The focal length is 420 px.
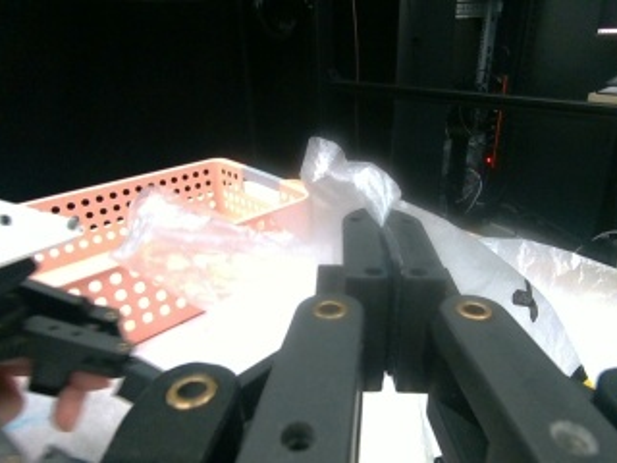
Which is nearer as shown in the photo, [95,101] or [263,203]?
[263,203]

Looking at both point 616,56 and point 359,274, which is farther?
point 616,56

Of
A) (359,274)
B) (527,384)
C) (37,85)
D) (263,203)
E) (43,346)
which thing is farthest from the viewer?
(37,85)

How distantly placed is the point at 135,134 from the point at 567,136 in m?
1.593

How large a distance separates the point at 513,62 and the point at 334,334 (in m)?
2.203

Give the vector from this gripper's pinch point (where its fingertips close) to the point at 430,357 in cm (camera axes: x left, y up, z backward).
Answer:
(-0.4, -1.7, 3.5)

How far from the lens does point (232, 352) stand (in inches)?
13.74

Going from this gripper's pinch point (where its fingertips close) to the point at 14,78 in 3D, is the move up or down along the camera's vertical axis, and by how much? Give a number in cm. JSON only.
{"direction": "up", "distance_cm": 36.7}

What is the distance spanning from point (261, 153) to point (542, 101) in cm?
105.5

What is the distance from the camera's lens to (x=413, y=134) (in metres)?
1.639

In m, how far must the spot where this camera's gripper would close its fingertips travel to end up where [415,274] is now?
0.034

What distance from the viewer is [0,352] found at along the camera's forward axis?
0.199m

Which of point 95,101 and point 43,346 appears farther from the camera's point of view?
point 95,101

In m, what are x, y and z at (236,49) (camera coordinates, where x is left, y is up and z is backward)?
(0.245, 0.628, -1.465)

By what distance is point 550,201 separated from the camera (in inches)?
68.56

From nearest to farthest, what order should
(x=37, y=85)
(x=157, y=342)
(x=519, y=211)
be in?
(x=157, y=342), (x=37, y=85), (x=519, y=211)

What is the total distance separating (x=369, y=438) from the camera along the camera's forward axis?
0.259m

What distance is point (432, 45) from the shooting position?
1.509m

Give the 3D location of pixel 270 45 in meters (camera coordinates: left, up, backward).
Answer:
(0.127, 0.646, -1.465)

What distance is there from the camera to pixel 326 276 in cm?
8.4

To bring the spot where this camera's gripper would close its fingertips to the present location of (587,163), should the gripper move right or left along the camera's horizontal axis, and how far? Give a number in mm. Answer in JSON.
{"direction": "right", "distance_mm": 1069}

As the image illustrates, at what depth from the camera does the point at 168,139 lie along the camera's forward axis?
1372 mm

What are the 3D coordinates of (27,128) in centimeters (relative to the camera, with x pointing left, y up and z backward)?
(68.7, 25.5, -108.9)

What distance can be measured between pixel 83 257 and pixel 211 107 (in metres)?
1.052

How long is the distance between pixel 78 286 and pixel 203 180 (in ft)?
0.942

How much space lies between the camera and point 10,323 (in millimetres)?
200

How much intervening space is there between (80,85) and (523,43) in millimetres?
1785
